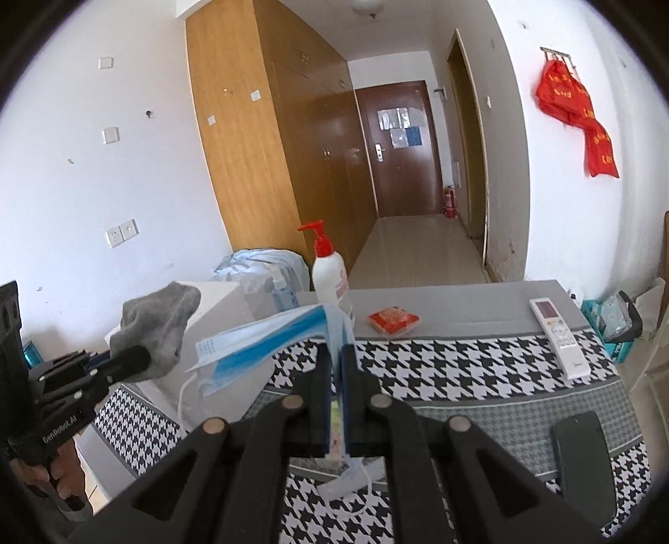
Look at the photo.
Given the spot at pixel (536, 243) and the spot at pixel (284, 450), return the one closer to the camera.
the spot at pixel (284, 450)
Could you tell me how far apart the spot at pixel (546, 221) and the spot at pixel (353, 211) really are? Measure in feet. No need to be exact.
6 feet
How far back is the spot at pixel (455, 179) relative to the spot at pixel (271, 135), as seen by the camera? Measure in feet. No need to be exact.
6 feet
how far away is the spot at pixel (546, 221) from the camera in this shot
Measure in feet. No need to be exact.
3 feet
